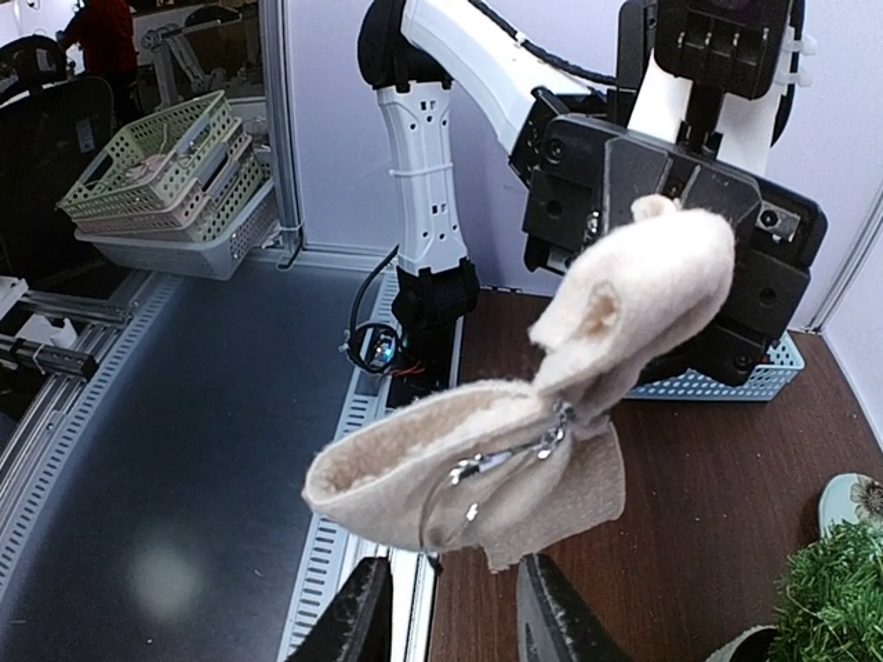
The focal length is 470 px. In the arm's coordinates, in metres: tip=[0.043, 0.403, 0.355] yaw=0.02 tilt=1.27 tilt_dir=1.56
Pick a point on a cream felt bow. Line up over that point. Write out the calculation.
Cream felt bow: at (501, 468)
Where the gripper would land: (455, 578)
Error right in the picture ≈ 0.005 m
Error up in the picture ≈ 0.010 m
Picture right, in the arm's axes = (cos(yaw), sin(yaw)) = (cos(0.02), sin(0.02)) = (1.000, 0.020)
Picture up, in the arm's axes = (-sin(yaw), cos(yaw)) = (-0.020, 1.000)
Move = error right × picture right + error up × picture up = 0.005 × (1.000, 0.020) + 0.010 × (-0.020, 1.000) = (0.005, 0.010) m
Target = tip + move = (0.043, 0.403) + (0.005, 0.010) = (0.048, 0.413) m
Distance to move = √(0.005² + 0.010²) = 0.011 m
Already lined up (within 0.02 m)? 0.011 < 0.02, so yes
